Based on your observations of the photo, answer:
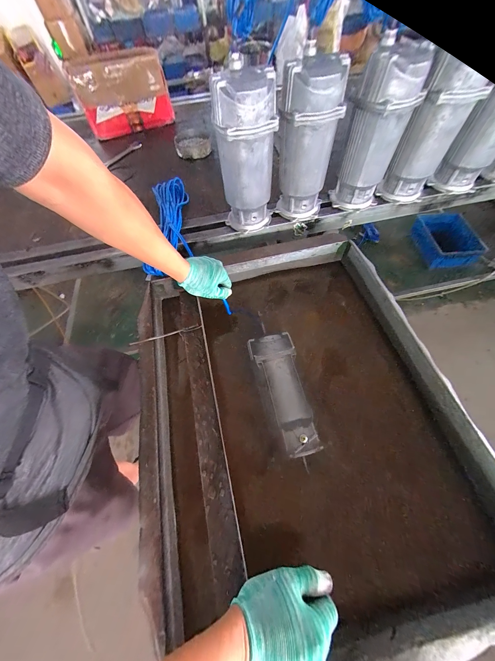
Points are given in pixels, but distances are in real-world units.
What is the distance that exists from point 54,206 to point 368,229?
1.881 meters

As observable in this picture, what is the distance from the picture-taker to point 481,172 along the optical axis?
2.153 feet

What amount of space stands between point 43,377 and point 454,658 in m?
0.652

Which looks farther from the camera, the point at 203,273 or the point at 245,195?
the point at 245,195

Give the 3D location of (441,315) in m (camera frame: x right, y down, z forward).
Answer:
(1.238, -0.098, 1.442)

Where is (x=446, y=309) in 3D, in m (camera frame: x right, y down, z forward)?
(1.263, -0.133, 1.439)

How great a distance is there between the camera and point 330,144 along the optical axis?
52.3 centimetres

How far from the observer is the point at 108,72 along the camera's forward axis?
0.892m

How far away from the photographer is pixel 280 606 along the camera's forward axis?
25.4cm

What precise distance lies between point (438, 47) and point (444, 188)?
14.05 inches

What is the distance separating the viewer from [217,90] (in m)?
0.422

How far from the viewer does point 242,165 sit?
1.580ft

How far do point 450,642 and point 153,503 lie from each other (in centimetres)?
43.4

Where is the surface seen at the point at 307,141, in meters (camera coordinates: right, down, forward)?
(0.132, -0.415, 0.497)

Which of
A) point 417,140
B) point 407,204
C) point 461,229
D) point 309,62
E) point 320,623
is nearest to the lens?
point 320,623

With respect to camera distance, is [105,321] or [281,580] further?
[105,321]

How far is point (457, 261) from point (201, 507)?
2.122 metres

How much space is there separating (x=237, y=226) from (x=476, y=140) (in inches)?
26.99

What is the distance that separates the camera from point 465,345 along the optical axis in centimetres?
131.5

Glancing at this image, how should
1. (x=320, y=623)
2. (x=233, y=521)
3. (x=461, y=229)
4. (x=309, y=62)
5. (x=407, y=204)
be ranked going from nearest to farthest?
1. (x=320, y=623)
2. (x=233, y=521)
3. (x=309, y=62)
4. (x=407, y=204)
5. (x=461, y=229)

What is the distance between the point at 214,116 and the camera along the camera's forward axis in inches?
18.33

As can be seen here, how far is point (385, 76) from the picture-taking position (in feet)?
1.416

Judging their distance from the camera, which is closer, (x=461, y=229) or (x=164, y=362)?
(x=164, y=362)
